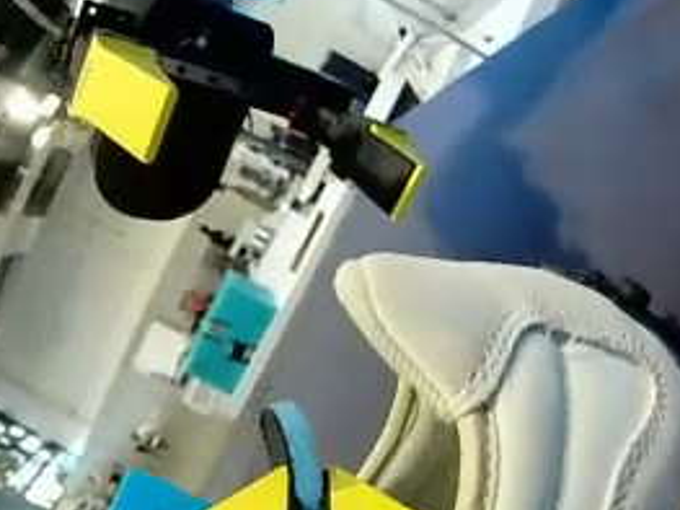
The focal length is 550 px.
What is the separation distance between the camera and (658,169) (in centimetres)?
21.5

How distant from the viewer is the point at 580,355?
0.327ft

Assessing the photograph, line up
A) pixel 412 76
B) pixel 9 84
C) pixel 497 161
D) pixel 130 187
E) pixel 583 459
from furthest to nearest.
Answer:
pixel 9 84, pixel 412 76, pixel 497 161, pixel 130 187, pixel 583 459

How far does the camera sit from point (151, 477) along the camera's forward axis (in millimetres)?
624

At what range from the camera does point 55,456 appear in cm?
706.4

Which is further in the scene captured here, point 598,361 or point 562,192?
point 562,192

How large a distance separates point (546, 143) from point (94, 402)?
312.40 inches

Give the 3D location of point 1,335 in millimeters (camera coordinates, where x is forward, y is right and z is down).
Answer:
(6839, -4932, 1168)

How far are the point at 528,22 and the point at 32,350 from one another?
7.401 meters

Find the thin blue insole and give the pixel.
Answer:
(293, 446)

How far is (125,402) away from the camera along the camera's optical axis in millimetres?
6779

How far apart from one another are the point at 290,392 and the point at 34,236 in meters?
7.413

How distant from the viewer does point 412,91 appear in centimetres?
408.1

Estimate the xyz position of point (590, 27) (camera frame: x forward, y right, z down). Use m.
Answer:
(0.346, 0.185, -0.166)

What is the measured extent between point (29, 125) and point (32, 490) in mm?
5262

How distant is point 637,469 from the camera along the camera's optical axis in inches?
3.60

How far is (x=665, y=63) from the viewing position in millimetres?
238

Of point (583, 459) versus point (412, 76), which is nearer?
point (583, 459)
